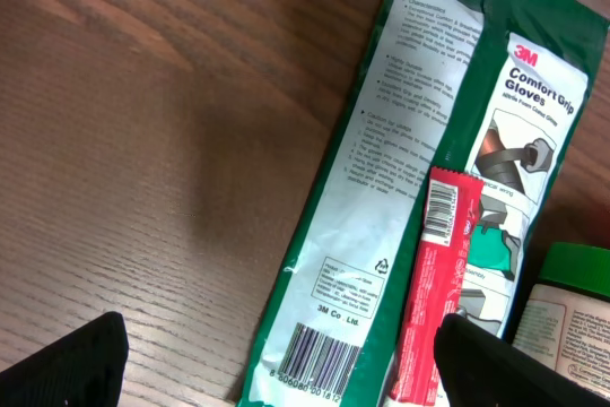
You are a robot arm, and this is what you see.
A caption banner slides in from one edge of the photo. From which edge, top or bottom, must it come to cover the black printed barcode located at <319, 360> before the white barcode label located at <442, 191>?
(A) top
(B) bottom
(B)

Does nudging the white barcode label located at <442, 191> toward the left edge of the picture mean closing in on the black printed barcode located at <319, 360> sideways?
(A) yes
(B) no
(A)

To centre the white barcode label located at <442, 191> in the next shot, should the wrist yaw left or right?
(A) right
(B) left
(A)

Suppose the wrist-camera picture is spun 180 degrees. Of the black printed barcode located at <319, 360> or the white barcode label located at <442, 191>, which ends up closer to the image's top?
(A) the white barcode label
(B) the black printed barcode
(B)

